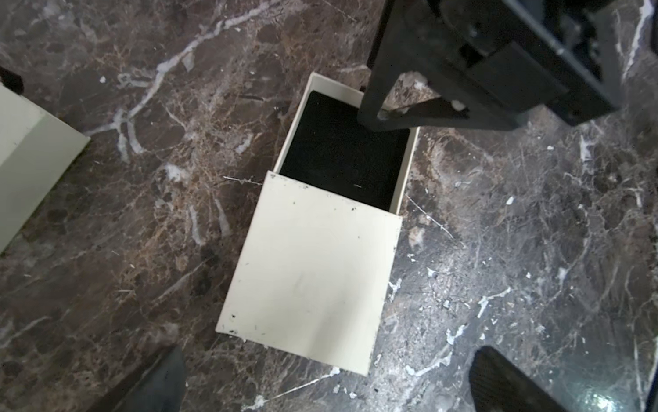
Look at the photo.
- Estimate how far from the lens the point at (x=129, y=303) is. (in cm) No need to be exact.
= 17
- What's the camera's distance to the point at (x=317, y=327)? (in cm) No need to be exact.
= 15
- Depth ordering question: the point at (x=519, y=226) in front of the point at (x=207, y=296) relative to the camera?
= No
